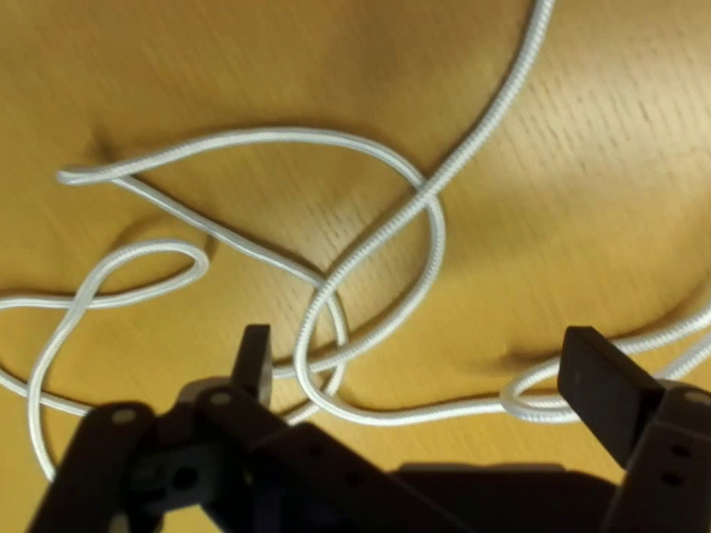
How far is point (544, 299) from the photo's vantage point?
0.252 m

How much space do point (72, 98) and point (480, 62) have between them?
7.07 inches

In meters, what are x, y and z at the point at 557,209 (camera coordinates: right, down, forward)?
(0.085, -0.024, 0.238)

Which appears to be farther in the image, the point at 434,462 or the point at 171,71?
the point at 434,462

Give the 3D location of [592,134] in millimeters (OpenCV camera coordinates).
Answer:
(95, -53, 227)

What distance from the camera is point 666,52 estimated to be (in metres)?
0.215

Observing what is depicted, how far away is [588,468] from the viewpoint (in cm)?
28.0

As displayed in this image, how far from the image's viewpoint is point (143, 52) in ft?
0.756

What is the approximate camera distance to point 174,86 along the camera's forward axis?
234 millimetres

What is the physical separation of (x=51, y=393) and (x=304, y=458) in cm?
26.7

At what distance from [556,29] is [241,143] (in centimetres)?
13.5

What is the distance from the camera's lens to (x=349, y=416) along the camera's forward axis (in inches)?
10.81

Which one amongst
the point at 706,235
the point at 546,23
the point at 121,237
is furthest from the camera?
the point at 121,237

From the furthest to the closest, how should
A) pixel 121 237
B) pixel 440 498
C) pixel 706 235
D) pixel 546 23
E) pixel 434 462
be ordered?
1. pixel 434 462
2. pixel 121 237
3. pixel 706 235
4. pixel 546 23
5. pixel 440 498

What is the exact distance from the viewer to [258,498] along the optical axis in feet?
0.312

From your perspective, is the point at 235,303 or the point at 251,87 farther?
the point at 235,303

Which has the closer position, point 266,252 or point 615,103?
point 615,103

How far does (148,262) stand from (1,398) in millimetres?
133

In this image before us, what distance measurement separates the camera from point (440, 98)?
22.7 centimetres

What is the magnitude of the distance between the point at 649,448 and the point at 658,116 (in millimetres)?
171

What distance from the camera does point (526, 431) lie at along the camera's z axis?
0.276 m

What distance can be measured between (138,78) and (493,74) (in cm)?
15.1

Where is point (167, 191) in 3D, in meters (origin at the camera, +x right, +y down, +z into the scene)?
(-0.089, -0.035, 0.250)
